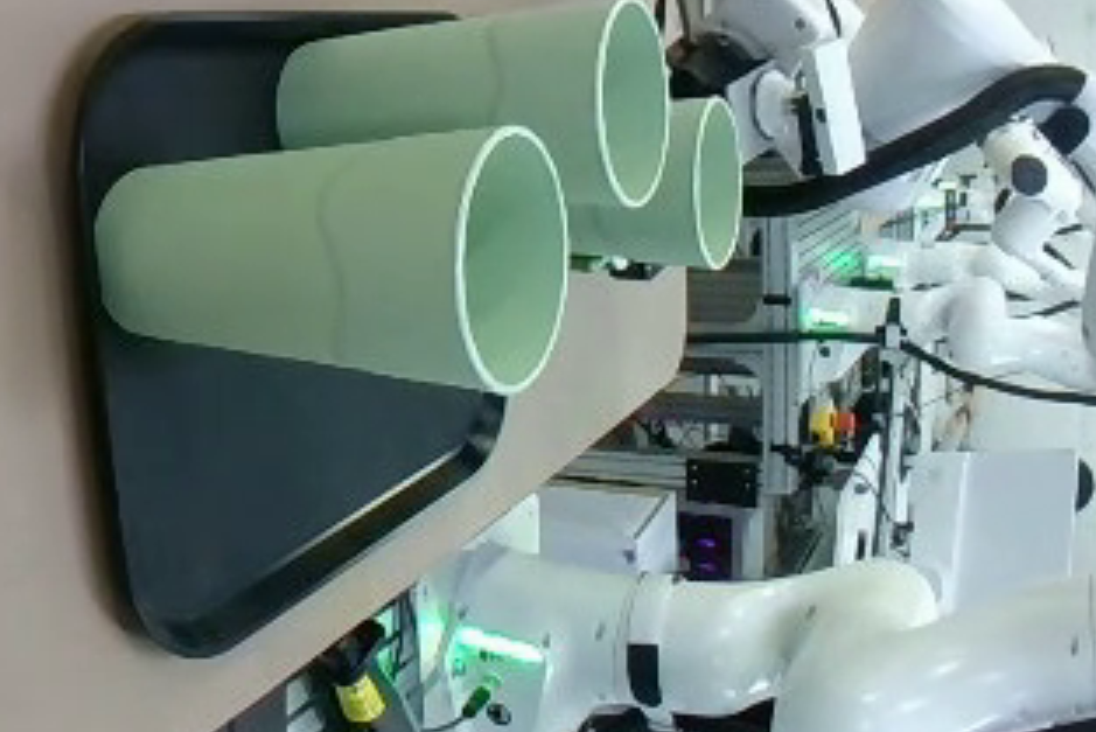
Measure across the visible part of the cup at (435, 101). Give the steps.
Actual size: about 16.9 cm
Endpoints: (278, 101), (667, 101)
Apparent size = 667 - 278 = 389 px
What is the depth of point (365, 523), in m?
0.637
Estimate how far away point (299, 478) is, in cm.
58.5
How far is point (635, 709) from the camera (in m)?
1.034
